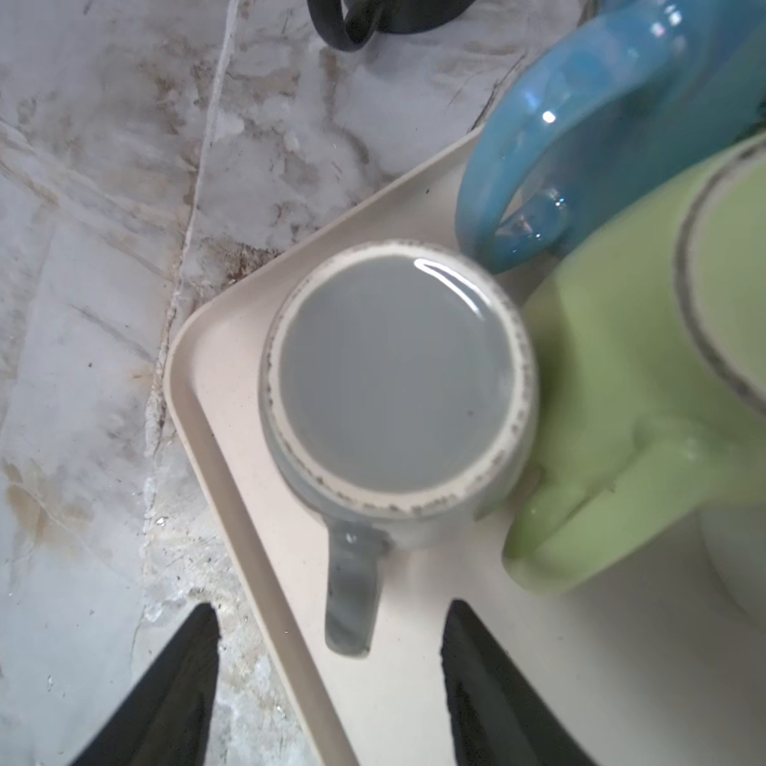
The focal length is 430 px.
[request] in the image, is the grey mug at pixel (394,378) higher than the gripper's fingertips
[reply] Yes
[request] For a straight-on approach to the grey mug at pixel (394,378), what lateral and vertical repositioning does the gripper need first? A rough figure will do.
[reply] Right: 0 inches, up: 2 inches
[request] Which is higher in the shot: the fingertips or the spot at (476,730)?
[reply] The fingertips
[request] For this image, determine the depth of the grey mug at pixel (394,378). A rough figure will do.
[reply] 3 inches
